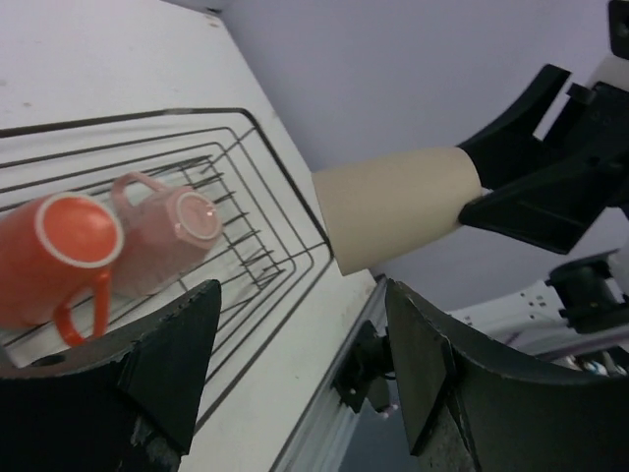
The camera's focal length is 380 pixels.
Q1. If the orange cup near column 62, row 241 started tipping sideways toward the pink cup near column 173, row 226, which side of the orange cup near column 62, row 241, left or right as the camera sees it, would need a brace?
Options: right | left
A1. right

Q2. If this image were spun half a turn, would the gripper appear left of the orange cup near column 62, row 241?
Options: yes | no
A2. yes

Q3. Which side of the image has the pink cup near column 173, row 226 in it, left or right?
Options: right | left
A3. left

